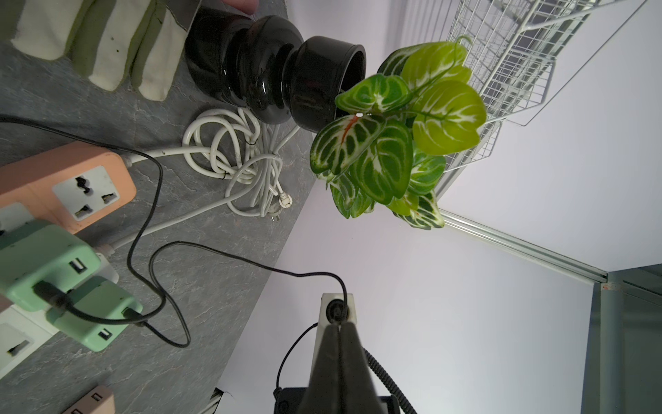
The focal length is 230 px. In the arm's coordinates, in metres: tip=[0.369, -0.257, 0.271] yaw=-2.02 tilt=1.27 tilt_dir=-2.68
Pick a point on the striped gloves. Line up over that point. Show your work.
Striped gloves: at (108, 46)
Spot straight below the gripper: left of the image
Error right in the image ~ 0.109 m
Error up in the image ~ -0.001 m
Image right, in the arm's axes = (cos(yaw), sin(yaw)) = (cos(-2.02), sin(-2.02)) = (-0.434, -0.901)
Image up, in the arm's axes = (-sin(yaw), cos(yaw)) = (0.901, -0.434)
Move = error right * image right + error up * image up = 0.109 * (-0.434, -0.901) + (-0.001) * (0.901, -0.434) = (-0.048, -0.098) m
New position = tip + move = (0.369, -0.257) + (-0.048, -0.098) = (0.321, -0.355) m
Length of the move = sqrt((-0.048)**2 + (-0.098)**2) = 0.109 m
Already lined up (within 0.02 m)? 0.109 >= 0.02, so no
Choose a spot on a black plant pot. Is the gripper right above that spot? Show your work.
Black plant pot: at (258, 71)
Spot straight below the gripper: left of the image
Error right in the image ~ 0.174 m
Error up in the image ~ -0.041 m
Image right, in the arm's axes = (cos(yaw), sin(yaw)) = (cos(-2.02), sin(-2.02)) = (-0.434, -0.901)
Image up, in the arm's axes = (-sin(yaw), cos(yaw)) = (0.901, -0.434)
Move = error right * image right + error up * image up = 0.174 * (-0.434, -0.901) + (-0.041) * (0.901, -0.434) = (-0.112, -0.139) m
New position = tip + move = (0.369, -0.257) + (-0.112, -0.139) = (0.257, -0.396) m
Length of the move = sqrt((-0.112)**2 + (-0.139)**2) = 0.179 m
Lined up (within 0.02 m)? 0.179 >= 0.02, so no
